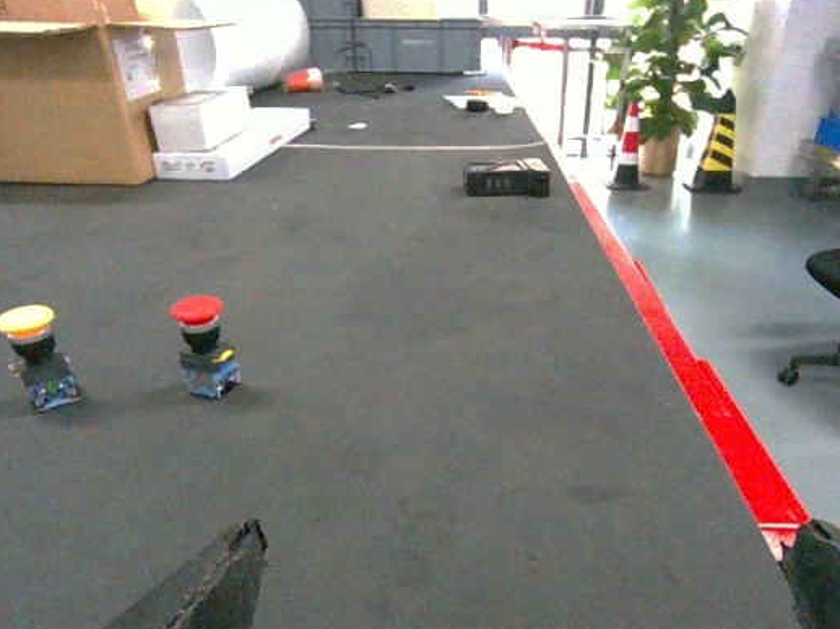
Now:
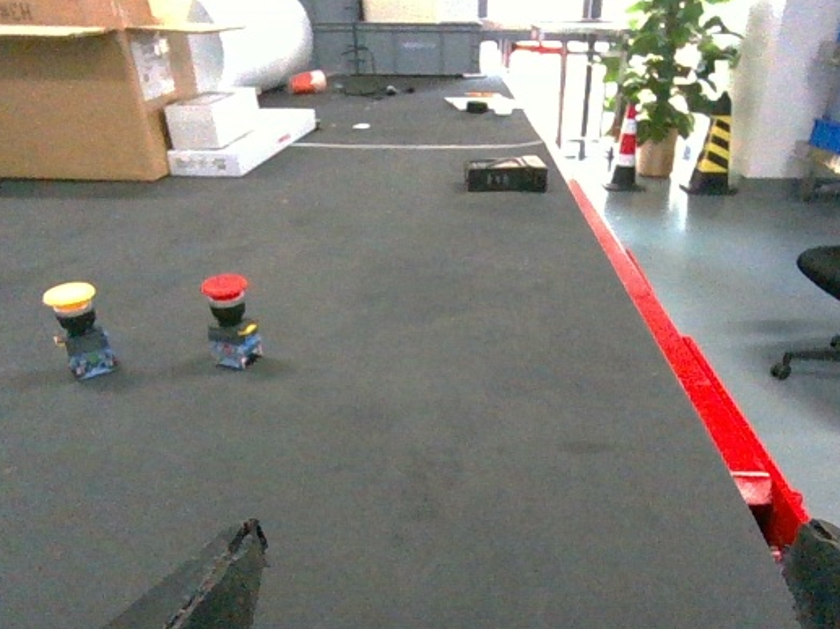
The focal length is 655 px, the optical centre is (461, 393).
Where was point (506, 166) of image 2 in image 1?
[507, 169]
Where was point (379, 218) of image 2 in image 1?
[373, 225]
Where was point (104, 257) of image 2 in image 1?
[76, 270]
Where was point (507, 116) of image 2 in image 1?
[508, 115]
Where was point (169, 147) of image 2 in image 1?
[155, 149]
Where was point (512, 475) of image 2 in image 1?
[513, 527]
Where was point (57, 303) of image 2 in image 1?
[11, 329]
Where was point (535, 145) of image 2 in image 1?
[537, 146]
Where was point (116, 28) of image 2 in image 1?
[97, 24]
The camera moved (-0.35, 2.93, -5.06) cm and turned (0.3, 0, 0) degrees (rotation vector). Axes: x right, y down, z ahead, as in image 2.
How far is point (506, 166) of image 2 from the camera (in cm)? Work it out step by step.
Match in image 1: (507, 169)
Lens distortion: small
Without the rotation = (507, 169) rotated by (-0.3, 0, 0) degrees = (507, 173)
Parallax in y = 173 - 166 = 7 px, too small to triangulate
Depth by eye ~ 113.1 cm
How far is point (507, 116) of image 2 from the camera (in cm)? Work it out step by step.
Match in image 1: (508, 115)
Lens distortion: small
Without the rotation = (508, 115) rotated by (-0.3, 0, 0) degrees = (508, 119)
Parallax in y = 119 - 116 = 3 px, too small to triangulate
Depth by eye ~ 190.0 cm
